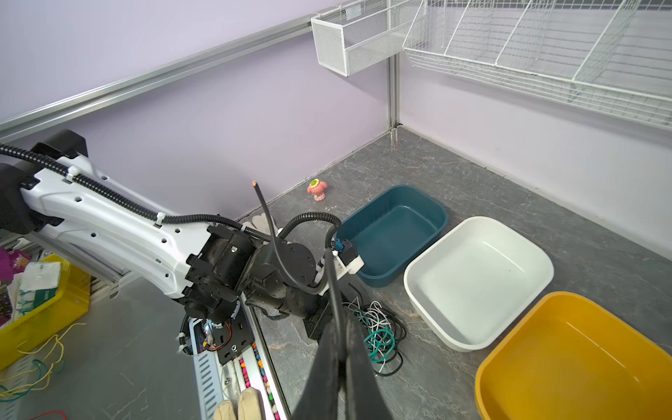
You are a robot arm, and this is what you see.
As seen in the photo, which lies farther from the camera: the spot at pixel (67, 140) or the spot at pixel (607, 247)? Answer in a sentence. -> In terms of distance to the camera, between the spot at pixel (67, 140) and the spot at pixel (607, 247) the larger belongs to the spot at pixel (607, 247).
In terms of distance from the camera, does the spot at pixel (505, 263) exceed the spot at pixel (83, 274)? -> no
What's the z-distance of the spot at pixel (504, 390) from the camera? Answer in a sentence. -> From the viewpoint of this photo, the spot at pixel (504, 390) is 358 mm away.
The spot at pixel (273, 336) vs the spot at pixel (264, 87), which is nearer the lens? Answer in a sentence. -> In the depth comparison of the spot at pixel (273, 336) and the spot at pixel (264, 87), the closer one is the spot at pixel (273, 336).
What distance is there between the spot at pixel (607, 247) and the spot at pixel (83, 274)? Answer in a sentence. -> The direct distance between the spot at pixel (607, 247) and the spot at pixel (83, 274) works out to 1251 mm.
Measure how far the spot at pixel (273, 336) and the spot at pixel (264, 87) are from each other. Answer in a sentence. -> The actual distance between the spot at pixel (273, 336) and the spot at pixel (264, 87) is close to 571 mm.
